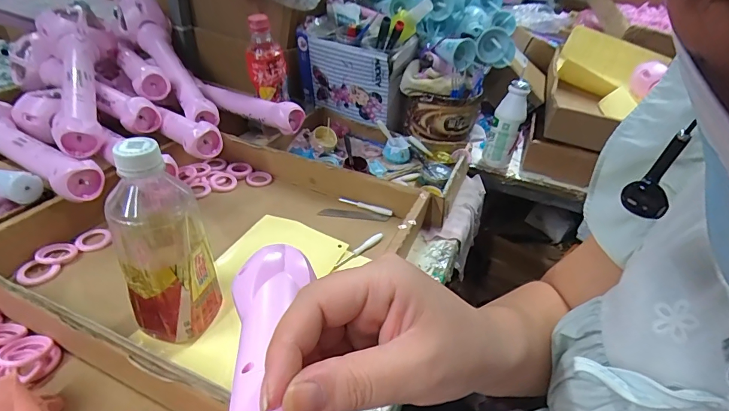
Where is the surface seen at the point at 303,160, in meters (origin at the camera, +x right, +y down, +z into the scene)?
(-0.090, -0.066, 0.583)

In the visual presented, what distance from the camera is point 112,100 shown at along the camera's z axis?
0.555 metres

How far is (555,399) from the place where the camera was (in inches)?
10.00

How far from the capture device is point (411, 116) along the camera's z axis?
0.693m

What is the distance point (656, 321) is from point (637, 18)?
1.300 meters

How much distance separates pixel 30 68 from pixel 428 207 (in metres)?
0.659

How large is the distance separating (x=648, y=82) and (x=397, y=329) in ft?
2.836

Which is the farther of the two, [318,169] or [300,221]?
[318,169]

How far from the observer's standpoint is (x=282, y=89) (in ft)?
2.117

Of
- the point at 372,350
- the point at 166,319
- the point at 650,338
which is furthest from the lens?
the point at 166,319

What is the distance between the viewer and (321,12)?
2.252 ft

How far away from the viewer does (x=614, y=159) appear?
239mm

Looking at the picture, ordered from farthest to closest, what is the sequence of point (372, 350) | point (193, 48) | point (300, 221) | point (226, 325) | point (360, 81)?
1. point (193, 48)
2. point (360, 81)
3. point (300, 221)
4. point (226, 325)
5. point (372, 350)

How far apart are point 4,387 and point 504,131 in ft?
2.195

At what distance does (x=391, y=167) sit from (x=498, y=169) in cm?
19.4

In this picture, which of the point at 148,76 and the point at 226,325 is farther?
the point at 148,76

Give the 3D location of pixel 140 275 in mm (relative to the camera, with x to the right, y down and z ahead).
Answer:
(-178, 56, 316)

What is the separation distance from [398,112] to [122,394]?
0.558 m

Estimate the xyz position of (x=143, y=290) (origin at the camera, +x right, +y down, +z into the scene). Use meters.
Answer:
(-0.180, 0.070, 0.325)

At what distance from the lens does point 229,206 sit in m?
0.536

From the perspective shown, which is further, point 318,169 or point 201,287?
point 318,169

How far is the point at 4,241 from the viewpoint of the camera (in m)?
0.410

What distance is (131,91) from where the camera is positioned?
0.617m
